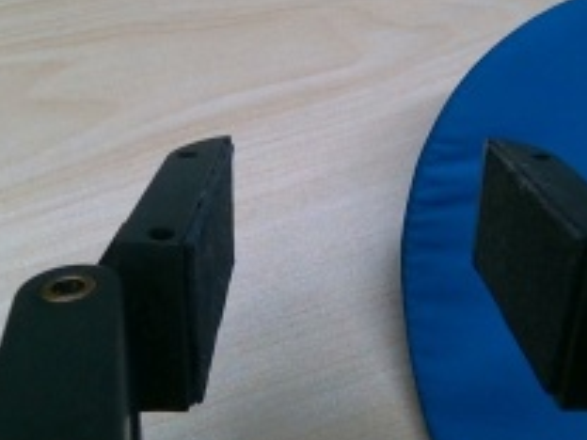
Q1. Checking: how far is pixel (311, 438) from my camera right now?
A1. 132 mm

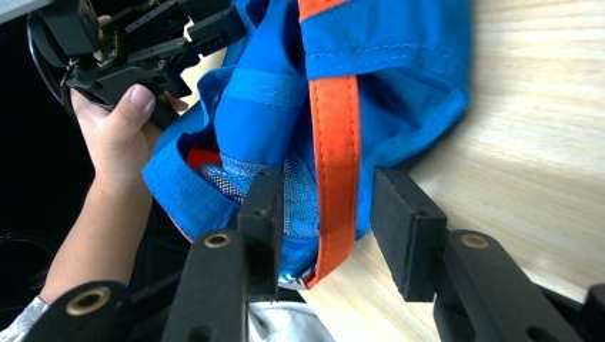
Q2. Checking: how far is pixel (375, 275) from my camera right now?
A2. 129 mm

